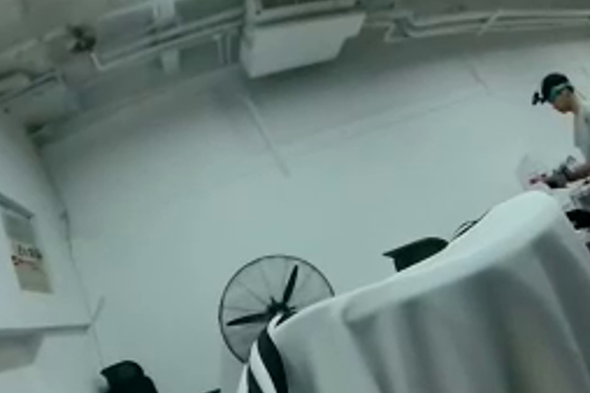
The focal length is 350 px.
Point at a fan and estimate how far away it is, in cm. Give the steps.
Location: (272, 301)
Endpoints: (221, 330), (310, 262)
Apparent span = √((310 − 221)² + (330 − 262)²) = 112 px
Actual span ≈ 76.6 cm
Distance from the camera = focal length × actual span ÷ apparent span = 350 × 76.6 ÷ 112 = 239.4 cm
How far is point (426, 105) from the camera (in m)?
3.290
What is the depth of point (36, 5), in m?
1.785
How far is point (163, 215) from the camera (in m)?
2.731
